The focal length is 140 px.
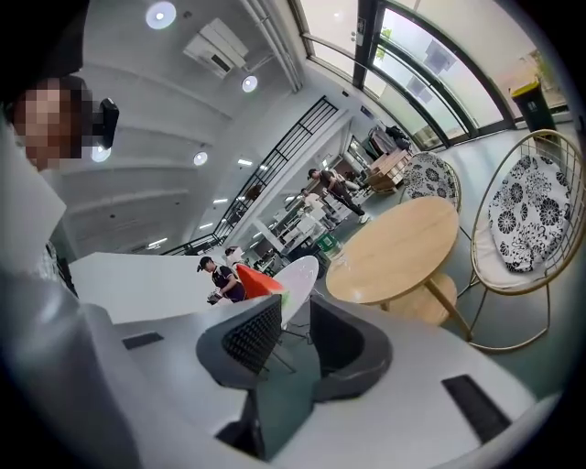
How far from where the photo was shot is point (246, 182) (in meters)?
5.02

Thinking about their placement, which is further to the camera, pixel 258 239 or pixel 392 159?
pixel 258 239

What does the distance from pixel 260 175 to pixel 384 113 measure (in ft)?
13.85

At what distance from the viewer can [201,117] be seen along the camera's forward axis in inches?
117.67

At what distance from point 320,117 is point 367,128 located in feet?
4.98

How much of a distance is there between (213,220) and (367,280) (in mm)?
6642

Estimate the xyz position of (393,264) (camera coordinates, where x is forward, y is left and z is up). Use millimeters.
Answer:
(345, -289, -103)

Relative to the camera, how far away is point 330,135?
11.792 feet

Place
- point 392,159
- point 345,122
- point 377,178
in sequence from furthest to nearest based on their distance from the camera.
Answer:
point 345,122 → point 377,178 → point 392,159

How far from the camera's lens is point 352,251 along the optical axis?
2.064 ft

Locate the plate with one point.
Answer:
(299,280)

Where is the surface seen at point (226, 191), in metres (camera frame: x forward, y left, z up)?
(5.202, 2.711, 1.497)

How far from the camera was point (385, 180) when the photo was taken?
2.54m

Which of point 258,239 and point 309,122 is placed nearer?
point 309,122

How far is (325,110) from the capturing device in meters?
3.52

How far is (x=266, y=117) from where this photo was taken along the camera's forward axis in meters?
3.86

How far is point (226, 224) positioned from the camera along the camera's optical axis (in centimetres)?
577.1

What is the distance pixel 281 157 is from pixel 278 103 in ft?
6.19
